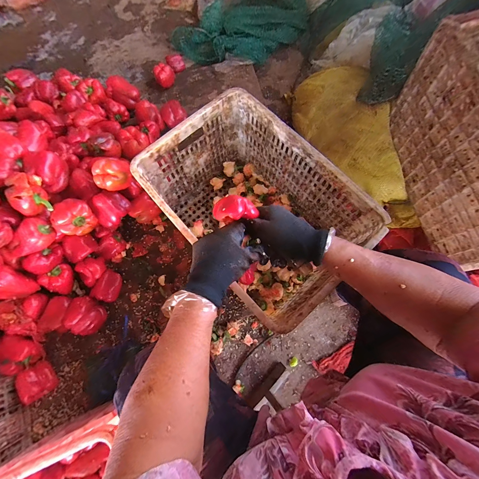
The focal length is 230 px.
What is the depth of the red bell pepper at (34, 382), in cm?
65.4
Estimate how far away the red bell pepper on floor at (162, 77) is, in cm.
94.5
